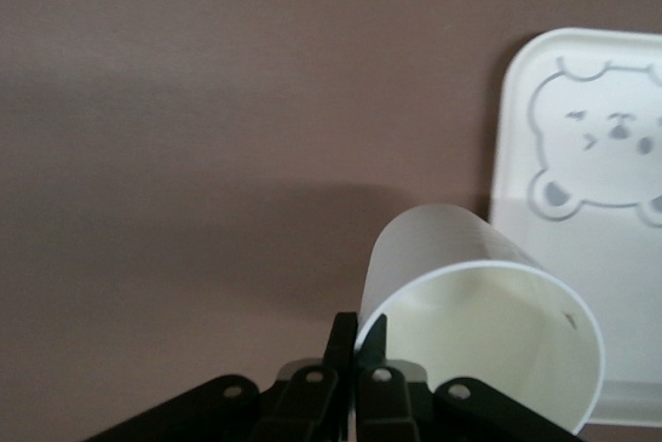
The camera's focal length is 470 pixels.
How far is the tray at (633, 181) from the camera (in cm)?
26.7
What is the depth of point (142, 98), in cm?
25.4
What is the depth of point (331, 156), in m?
0.259
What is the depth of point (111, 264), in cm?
26.7
